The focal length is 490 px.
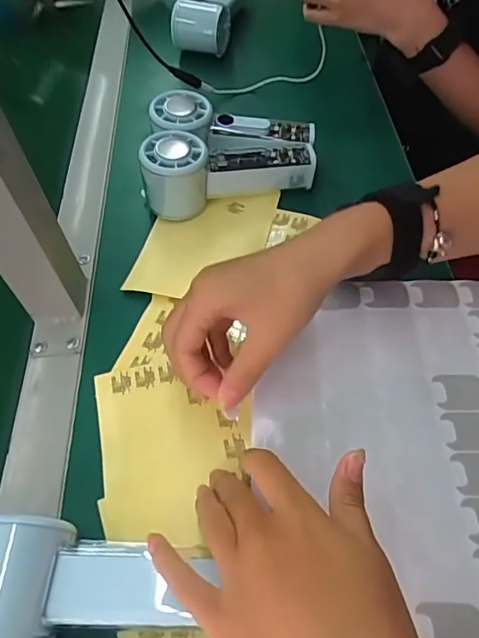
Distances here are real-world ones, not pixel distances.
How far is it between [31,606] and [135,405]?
13.2 centimetres

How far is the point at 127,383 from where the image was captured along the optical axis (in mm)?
360

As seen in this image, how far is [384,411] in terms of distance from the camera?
12.65 inches

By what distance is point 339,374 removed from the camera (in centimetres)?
33.7

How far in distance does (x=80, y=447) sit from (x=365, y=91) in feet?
1.590

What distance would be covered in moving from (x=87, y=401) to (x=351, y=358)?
0.626ft

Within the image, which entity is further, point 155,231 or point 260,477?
point 155,231

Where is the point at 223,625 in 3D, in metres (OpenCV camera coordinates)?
(-0.007, 0.133, 0.218)

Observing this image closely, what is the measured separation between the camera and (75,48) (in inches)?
28.53

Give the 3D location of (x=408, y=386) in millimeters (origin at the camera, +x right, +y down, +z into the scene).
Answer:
(114, 46, 331)

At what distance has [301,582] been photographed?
0.679 ft

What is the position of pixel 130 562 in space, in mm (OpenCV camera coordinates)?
(-58, 129, 267)

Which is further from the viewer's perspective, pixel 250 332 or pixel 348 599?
pixel 250 332

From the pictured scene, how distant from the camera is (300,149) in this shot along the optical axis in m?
0.443

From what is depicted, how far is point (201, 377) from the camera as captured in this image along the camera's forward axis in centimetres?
31.1

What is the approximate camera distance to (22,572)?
0.844ft

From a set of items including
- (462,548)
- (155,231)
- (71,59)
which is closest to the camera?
(462,548)

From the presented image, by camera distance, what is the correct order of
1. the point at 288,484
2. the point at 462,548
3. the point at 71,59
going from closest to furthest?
the point at 288,484 → the point at 462,548 → the point at 71,59

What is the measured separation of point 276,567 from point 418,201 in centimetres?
21.9

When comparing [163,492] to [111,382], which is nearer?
[163,492]

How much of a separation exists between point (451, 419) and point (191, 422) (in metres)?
0.172

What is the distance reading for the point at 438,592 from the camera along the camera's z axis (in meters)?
0.263

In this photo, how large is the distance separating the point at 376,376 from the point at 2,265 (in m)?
0.265
